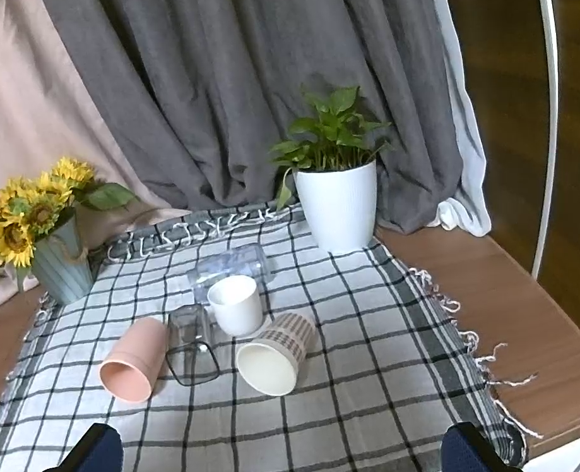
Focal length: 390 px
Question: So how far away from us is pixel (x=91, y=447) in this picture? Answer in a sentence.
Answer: Relative to the camera, pixel (x=91, y=447) sits at a depth of 7.9 cm.

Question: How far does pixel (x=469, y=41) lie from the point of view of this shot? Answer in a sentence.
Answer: Pixel (x=469, y=41) appears at a camera distance of 55.6 cm.

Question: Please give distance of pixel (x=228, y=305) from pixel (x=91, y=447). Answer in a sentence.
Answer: Pixel (x=91, y=447) lies at a distance from pixel (x=228, y=305) of about 41.2 cm.

